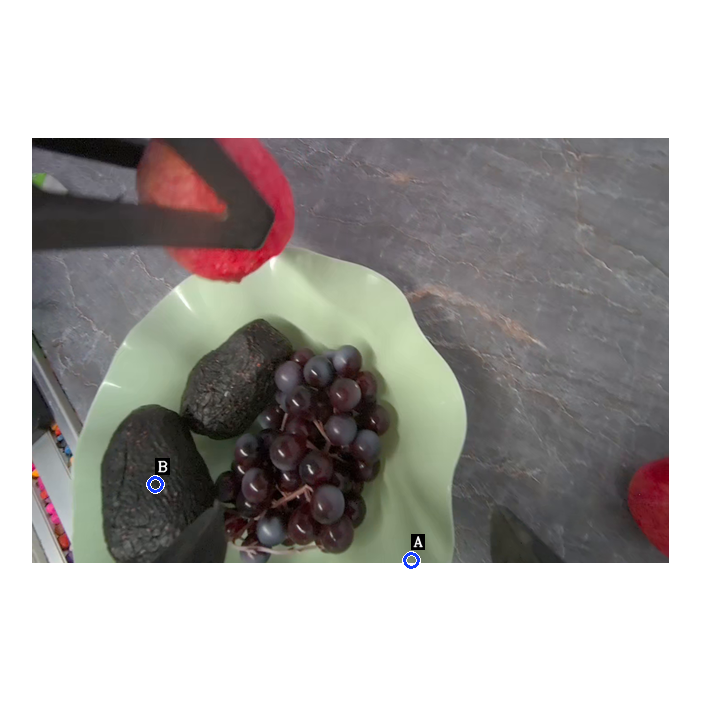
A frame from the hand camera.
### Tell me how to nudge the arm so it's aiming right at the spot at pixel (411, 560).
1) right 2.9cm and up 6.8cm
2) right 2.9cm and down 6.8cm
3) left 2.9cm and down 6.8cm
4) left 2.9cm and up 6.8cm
2

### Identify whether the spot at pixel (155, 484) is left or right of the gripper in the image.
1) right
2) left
2

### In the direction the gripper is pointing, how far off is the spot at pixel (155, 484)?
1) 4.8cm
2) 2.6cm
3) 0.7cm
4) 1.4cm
1

